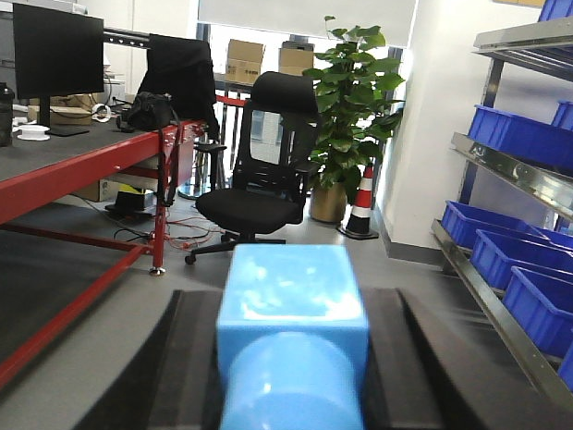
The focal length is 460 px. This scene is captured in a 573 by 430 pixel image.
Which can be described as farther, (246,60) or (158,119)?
(246,60)

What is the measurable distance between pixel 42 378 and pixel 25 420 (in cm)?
18.6

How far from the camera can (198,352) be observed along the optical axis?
86 millimetres

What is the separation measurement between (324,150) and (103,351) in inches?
75.06

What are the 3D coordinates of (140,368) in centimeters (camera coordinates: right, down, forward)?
(-2.6, 2.7, 8.3)

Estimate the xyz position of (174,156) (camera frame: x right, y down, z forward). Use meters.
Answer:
(-0.549, -0.286, 2.250)

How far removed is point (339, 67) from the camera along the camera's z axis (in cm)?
305.4

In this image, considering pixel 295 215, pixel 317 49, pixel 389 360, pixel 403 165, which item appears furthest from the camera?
pixel 317 49

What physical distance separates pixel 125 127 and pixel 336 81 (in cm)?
152.3

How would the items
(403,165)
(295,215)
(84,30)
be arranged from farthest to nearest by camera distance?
1. (403,165)
2. (295,215)
3. (84,30)

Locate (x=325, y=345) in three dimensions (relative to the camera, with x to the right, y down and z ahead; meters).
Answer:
(0.007, 0.023, 0.082)

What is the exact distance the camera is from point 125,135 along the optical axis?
191.6 cm

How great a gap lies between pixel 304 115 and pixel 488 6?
1100mm

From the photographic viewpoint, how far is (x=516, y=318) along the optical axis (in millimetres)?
1670

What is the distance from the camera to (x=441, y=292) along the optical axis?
99.47 inches

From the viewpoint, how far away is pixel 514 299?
5.604 feet

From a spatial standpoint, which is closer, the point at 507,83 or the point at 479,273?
the point at 479,273

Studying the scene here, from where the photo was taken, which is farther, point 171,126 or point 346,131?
point 346,131

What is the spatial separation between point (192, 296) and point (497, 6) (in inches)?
108.54

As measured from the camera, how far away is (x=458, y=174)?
2.63 metres

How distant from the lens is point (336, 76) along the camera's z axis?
2978 millimetres

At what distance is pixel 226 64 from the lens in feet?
10.37

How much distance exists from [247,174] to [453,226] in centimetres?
113.5
